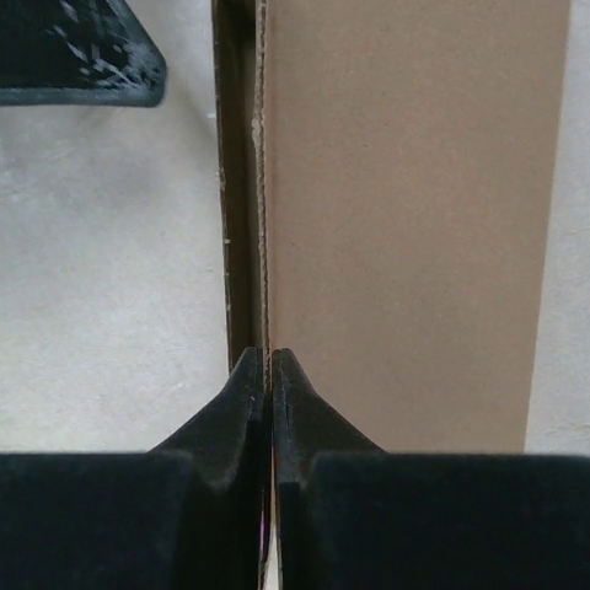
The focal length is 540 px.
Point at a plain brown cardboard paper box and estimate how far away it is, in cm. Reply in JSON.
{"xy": [411, 85], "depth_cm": 19.9}
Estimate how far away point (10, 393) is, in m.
0.233
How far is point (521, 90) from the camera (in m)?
0.204
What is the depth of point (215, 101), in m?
0.205
